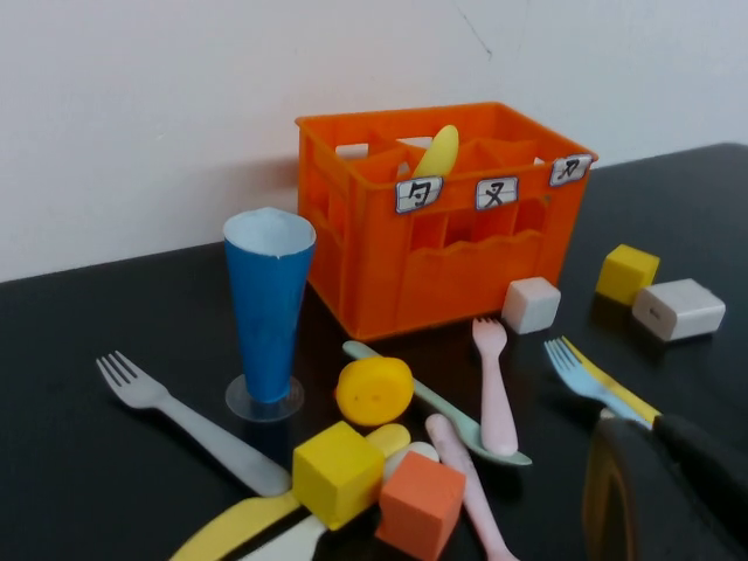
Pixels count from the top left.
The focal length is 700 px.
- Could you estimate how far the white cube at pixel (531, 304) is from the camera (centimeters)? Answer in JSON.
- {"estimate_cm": 55.2}
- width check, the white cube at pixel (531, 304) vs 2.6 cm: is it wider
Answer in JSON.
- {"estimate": true}
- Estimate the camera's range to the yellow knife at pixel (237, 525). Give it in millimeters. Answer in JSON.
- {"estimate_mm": 380}
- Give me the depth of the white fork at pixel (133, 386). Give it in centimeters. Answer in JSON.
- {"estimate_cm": 46.3}
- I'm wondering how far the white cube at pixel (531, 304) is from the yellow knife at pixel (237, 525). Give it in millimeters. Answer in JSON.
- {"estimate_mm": 285}
